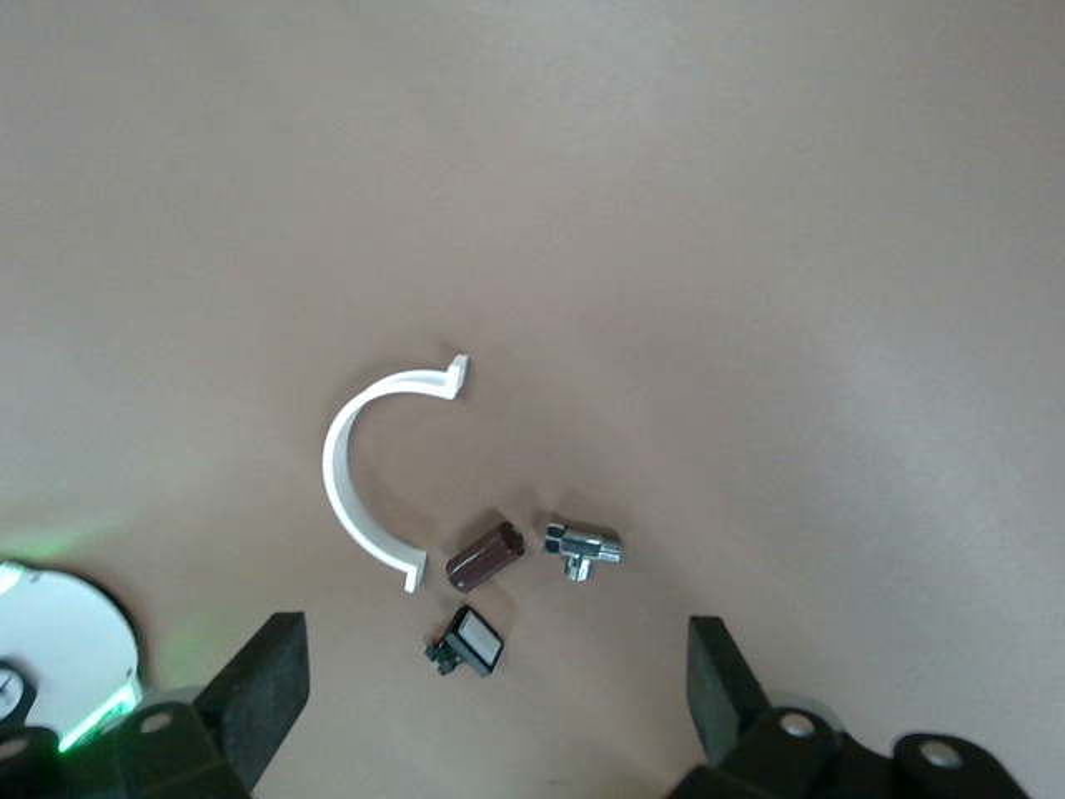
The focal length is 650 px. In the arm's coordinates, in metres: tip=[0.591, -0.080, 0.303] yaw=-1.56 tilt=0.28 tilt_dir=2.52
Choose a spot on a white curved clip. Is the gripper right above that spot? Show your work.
White curved clip: pixel (393, 553)
Spot straight below the gripper: (595, 360)
Offset right in the picture ≈ -0.161 m
Offset up in the picture ≈ -0.160 m
Picture right, in the arm's axes = (cos(yaw), sin(yaw)) = (cos(-1.56), sin(-1.56)) = (0.011, -1.000)
Picture up, in the arm's axes = (-sin(yaw), cos(yaw)) = (1.000, 0.011)
Move = offset right × picture right + offset up × picture up = -0.161 × (0.011, -1.000) + (-0.160) × (1.000, 0.011) = (-0.162, 0.159) m
Target = tip + move = (0.591, -0.080) + (-0.162, 0.159) = (0.429, 0.079) m
Distance to move = √((-0.162)² + 0.159²) = 0.227 m
Lined up (within 0.02 m)? 0.227 ≥ 0.02, so no
